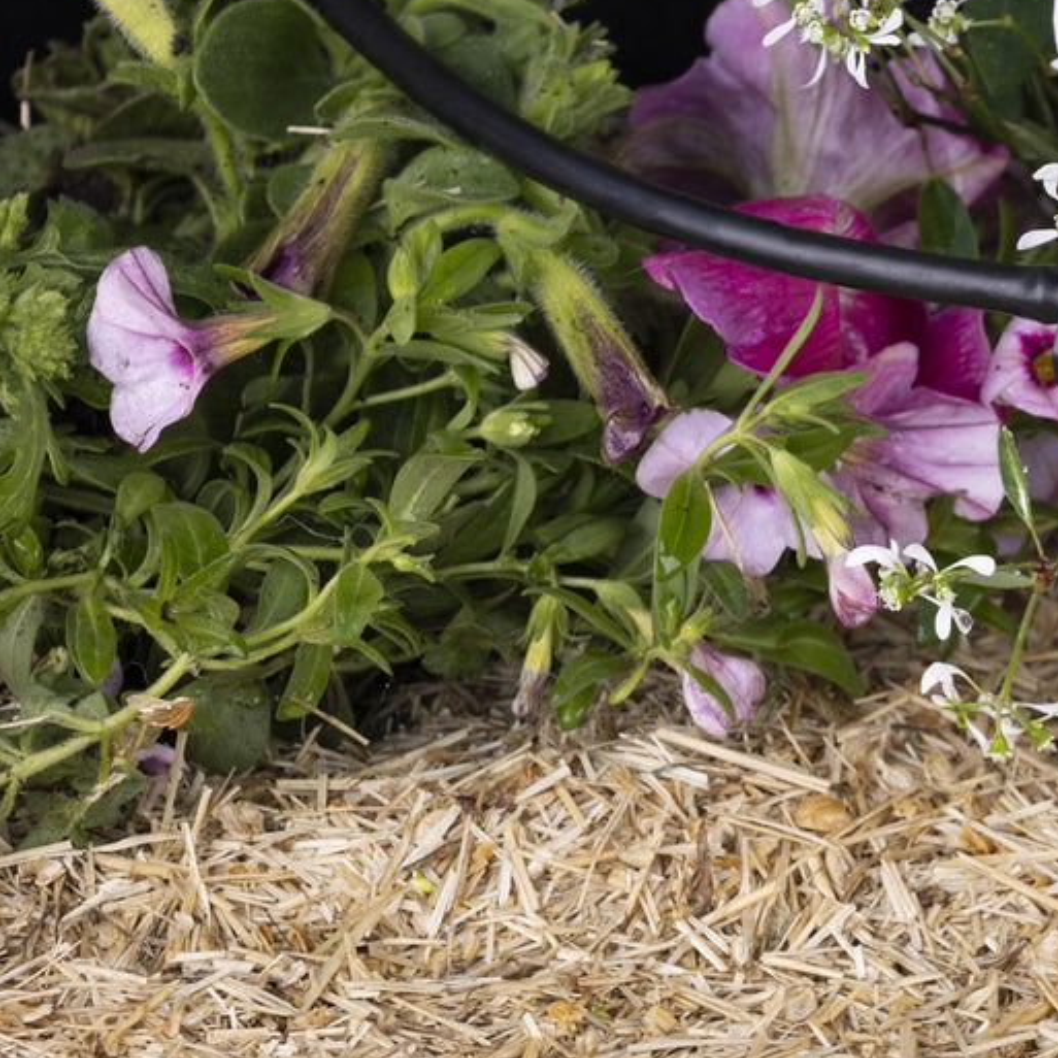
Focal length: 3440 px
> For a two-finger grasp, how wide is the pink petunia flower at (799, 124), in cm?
Around 5 cm, I'd say.
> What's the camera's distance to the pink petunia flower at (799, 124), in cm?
49 cm or so.
